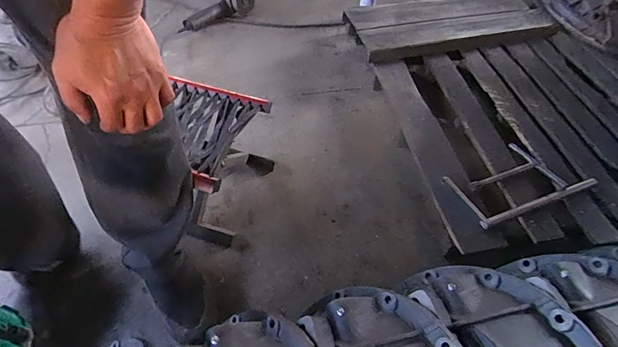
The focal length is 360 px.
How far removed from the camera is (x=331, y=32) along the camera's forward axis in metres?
1.331

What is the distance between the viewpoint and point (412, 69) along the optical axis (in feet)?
3.626

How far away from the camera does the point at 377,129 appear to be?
41.59 inches

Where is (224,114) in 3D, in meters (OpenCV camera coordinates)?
(-0.185, -0.130, 0.799)

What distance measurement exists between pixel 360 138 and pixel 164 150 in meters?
0.626

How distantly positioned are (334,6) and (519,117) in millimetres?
926

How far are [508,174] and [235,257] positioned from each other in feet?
2.200

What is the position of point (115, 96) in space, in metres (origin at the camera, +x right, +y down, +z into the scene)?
(-0.205, -0.082, 0.386)

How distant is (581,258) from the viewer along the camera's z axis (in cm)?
53.2

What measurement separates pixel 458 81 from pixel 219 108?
2.303 ft

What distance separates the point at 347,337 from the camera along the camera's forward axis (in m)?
0.464

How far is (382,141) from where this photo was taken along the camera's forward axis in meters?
1.029

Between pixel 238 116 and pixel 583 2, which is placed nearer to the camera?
pixel 238 116

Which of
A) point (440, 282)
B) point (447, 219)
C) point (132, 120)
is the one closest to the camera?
point (132, 120)

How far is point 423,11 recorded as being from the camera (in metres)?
1.232

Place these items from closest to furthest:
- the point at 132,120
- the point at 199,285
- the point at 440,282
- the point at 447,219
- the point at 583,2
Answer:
the point at 132,120 < the point at 440,282 < the point at 199,285 < the point at 447,219 < the point at 583,2

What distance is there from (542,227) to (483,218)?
12.7cm

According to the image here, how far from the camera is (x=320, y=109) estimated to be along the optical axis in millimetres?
1114

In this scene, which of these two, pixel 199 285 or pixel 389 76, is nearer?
pixel 199 285

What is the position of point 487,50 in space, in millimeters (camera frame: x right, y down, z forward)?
(554, -383, 1133)

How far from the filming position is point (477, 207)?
0.781 meters

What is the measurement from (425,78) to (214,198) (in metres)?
0.705

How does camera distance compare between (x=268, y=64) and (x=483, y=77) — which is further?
(x=268, y=64)
